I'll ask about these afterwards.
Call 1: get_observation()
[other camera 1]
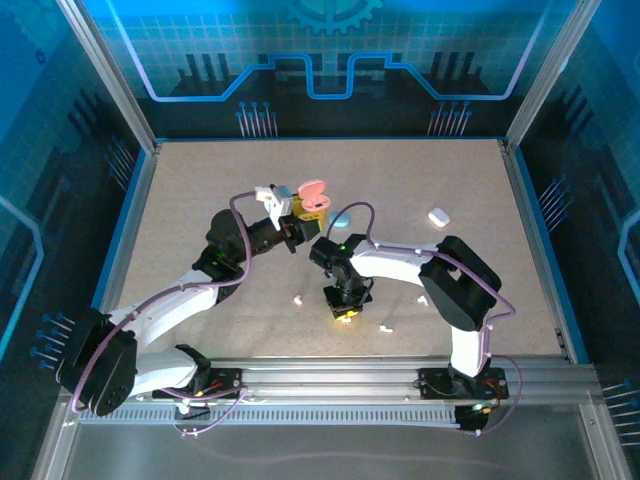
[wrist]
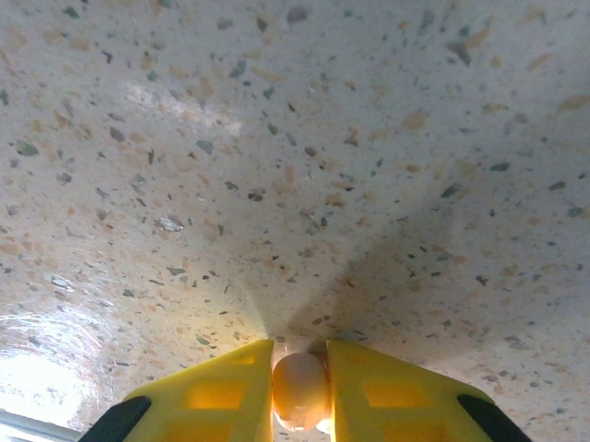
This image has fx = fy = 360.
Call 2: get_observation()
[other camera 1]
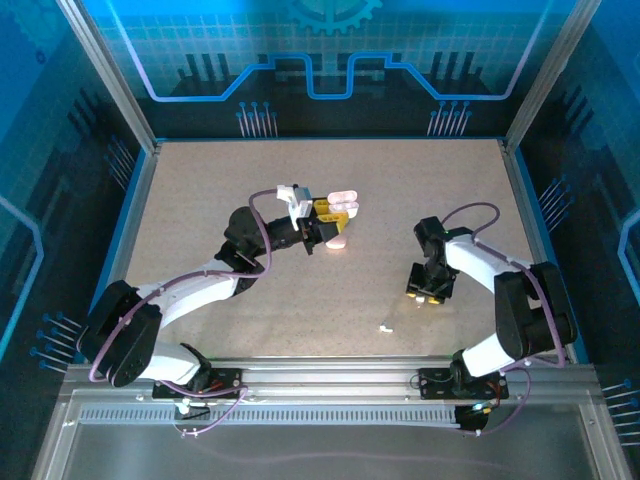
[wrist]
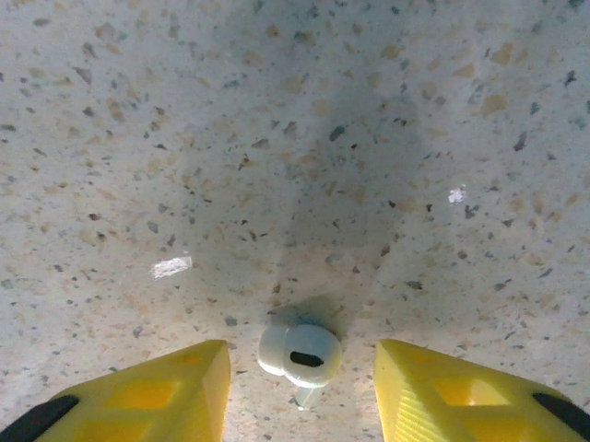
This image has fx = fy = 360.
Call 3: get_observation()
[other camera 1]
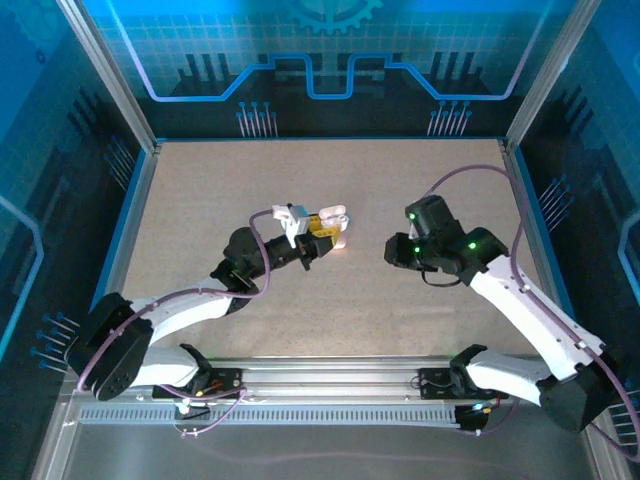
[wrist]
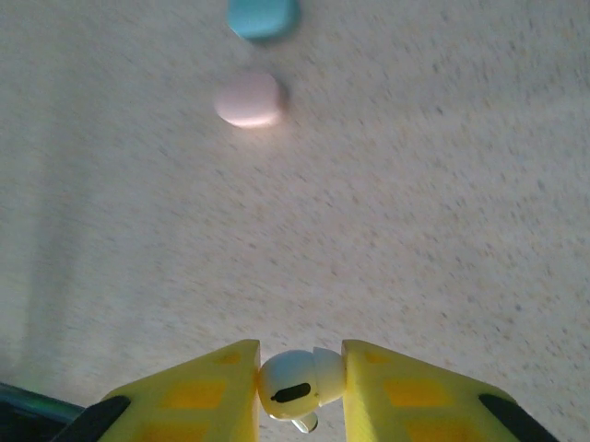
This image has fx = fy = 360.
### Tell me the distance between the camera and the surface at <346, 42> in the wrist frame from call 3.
~28.2 cm

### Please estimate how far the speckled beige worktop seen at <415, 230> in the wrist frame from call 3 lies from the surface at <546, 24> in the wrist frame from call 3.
~15.5 cm

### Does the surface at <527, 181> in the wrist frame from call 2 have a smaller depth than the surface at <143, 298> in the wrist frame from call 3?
Yes

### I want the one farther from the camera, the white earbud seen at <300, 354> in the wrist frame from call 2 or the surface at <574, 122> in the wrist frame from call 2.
The white earbud seen at <300, 354> in the wrist frame from call 2

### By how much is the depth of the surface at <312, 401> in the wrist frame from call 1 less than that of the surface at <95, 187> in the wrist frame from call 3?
31.2 cm

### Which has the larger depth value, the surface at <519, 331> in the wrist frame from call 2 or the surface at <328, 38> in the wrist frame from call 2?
The surface at <519, 331> in the wrist frame from call 2

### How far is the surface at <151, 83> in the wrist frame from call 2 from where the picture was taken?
~6.8 cm

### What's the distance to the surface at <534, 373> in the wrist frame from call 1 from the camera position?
~8.4 cm

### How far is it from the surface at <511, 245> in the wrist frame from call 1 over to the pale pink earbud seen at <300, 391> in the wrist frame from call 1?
~5.5 cm

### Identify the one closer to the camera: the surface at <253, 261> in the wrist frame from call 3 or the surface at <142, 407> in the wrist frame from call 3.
The surface at <142, 407> in the wrist frame from call 3

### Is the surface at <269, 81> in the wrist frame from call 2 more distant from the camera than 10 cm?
No

